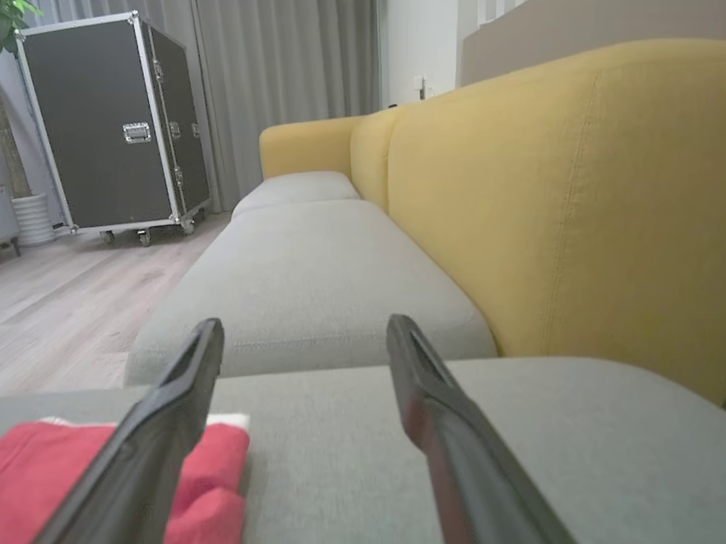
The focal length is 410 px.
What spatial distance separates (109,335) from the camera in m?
1.281

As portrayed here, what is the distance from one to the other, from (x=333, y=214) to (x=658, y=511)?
1031 millimetres

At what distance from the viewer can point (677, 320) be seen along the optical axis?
1.812 ft

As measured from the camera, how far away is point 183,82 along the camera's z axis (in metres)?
2.819

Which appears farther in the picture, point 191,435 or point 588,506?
point 588,506

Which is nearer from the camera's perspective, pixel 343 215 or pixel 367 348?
pixel 367 348

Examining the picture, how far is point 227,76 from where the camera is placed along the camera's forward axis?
126.31 inches

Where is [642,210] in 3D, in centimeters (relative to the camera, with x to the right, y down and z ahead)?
(30.8, -6.7, 50.0)

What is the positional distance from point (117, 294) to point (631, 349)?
180.0cm

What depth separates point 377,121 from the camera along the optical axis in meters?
1.750

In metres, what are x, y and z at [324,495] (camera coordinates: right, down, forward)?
(-0.025, 0.145, 0.253)

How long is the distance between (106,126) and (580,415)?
2.669m

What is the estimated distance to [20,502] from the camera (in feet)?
0.604

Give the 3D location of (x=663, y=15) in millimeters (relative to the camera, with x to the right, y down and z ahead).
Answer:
(487, -418, 736)

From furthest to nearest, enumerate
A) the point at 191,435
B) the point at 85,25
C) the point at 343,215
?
the point at 85,25, the point at 343,215, the point at 191,435

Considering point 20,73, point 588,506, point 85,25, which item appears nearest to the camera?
point 588,506

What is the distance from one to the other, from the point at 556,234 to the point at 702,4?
45.9 centimetres

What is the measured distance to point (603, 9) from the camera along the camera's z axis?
34.64 inches

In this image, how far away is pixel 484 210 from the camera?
68.1cm

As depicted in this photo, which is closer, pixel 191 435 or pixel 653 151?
pixel 191 435

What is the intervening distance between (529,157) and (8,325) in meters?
1.843

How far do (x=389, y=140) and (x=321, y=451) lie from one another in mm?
1402

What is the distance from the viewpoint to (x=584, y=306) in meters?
0.540
